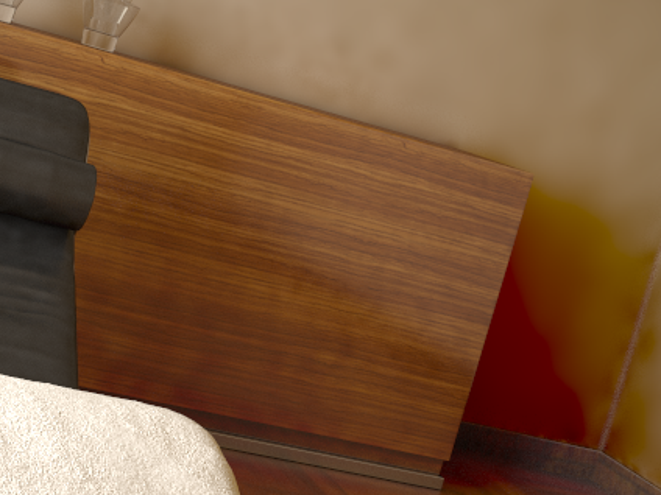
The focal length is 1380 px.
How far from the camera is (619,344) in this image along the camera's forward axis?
14.8ft

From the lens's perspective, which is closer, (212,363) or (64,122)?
(64,122)

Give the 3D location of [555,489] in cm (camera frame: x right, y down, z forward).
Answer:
(67, 71, 430)

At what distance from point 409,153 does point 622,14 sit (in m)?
1.07

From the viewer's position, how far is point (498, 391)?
4390 millimetres

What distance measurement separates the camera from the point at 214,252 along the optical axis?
3.47 m

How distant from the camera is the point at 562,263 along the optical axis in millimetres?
4380

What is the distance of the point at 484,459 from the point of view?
438 cm

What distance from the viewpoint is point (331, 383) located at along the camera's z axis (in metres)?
3.67

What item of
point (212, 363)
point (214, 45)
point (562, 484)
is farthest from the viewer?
point (562, 484)

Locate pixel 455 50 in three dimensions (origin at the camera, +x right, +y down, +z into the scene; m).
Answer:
(0.37, -0.59, 4.09)

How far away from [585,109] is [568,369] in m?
0.82

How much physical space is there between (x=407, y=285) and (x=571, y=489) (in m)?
1.05

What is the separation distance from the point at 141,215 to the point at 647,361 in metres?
1.85

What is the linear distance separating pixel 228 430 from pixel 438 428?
59 cm

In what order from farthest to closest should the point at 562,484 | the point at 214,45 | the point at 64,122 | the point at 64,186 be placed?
1. the point at 562,484
2. the point at 214,45
3. the point at 64,122
4. the point at 64,186

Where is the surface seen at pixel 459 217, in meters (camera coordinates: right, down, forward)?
(0.34, -0.08, 3.71)

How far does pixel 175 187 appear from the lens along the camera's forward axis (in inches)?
134

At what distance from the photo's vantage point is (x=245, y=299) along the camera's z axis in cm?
353

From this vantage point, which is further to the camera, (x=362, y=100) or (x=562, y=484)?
(x=562, y=484)

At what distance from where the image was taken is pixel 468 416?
14.3 feet

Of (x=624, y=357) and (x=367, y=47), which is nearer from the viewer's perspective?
(x=367, y=47)

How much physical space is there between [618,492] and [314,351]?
133cm
